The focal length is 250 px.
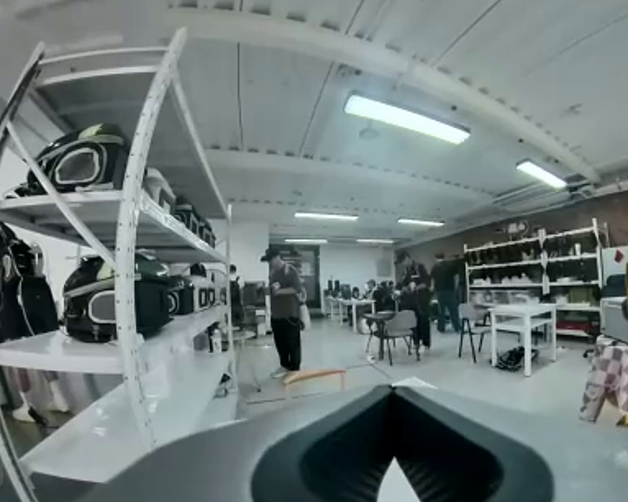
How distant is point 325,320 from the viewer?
5502 millimetres

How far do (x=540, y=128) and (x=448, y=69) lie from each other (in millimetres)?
1482

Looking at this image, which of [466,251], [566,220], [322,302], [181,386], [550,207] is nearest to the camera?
[181,386]

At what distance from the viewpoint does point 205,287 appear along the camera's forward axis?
6.447 feet

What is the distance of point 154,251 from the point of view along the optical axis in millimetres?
1531

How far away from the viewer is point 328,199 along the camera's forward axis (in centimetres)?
488.9

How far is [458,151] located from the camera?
2764 millimetres

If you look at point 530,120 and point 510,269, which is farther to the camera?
point 510,269

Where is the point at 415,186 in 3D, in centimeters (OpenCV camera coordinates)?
(160.0, -108.0, 371.0)

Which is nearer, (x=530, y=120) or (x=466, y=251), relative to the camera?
(x=530, y=120)

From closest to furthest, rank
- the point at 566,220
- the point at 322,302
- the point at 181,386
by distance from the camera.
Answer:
the point at 181,386
the point at 566,220
the point at 322,302

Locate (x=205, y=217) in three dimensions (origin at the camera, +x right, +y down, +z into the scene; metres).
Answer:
(-1.014, -0.312, 2.346)

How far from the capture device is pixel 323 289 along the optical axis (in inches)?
210.44

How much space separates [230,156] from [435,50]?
2.617m

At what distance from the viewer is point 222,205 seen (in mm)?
1994

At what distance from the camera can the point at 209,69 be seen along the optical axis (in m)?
1.819

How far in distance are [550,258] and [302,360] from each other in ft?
14.294

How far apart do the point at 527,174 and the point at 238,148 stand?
436.2cm

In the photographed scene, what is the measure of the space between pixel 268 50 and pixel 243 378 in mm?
3375

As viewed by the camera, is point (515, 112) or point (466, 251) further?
point (466, 251)

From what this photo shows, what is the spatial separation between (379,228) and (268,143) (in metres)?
3.010

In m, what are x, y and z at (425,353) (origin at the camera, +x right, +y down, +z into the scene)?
(1.597, 1.548, 3.232)

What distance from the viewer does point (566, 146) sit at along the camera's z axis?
2017 millimetres
